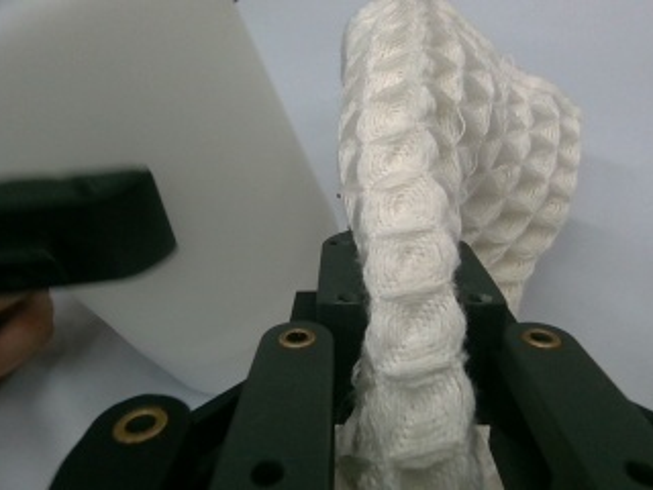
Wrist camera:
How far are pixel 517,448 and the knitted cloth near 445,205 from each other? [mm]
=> 42 mm
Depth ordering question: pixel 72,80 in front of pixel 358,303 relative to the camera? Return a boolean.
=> False
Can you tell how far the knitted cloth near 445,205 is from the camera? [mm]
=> 79 mm
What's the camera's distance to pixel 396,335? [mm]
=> 73 mm
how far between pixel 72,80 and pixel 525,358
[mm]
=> 129 mm
